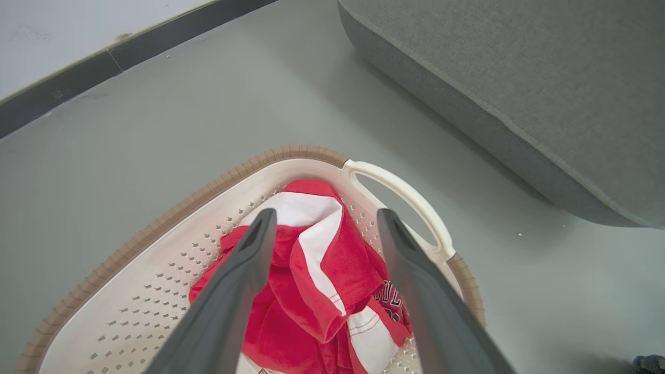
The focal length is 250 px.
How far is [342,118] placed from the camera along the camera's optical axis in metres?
0.502

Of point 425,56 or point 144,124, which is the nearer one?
point 425,56

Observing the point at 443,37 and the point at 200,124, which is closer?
the point at 443,37

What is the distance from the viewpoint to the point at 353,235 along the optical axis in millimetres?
263

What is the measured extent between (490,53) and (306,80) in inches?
13.81

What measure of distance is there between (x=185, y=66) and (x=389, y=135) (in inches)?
17.56

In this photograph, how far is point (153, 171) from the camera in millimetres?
424

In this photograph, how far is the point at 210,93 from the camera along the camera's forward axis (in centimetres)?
49.8

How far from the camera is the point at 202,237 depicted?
270 mm

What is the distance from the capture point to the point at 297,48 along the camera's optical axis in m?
0.567

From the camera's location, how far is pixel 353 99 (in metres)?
0.523

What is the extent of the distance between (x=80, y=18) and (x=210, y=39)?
22.9cm

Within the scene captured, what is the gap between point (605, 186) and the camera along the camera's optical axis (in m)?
0.288

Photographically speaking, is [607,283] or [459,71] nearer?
[459,71]

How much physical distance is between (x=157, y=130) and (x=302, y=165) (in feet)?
1.186

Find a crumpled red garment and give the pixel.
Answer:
[322, 291]

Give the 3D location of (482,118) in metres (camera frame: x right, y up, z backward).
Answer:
(0.213, 0.114, -0.356)

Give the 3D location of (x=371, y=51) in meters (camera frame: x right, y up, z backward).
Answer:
(0.067, 0.255, -0.432)
